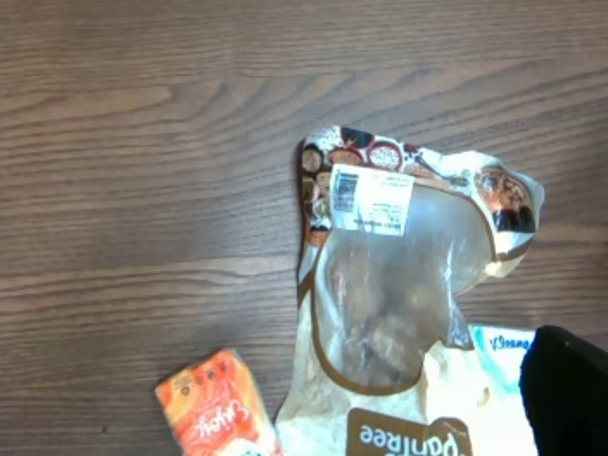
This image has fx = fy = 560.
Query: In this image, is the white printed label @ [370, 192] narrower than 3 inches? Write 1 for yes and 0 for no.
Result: 1
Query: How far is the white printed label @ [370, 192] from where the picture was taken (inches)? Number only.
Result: 12.8
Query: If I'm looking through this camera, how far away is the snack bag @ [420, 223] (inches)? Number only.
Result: 12.3
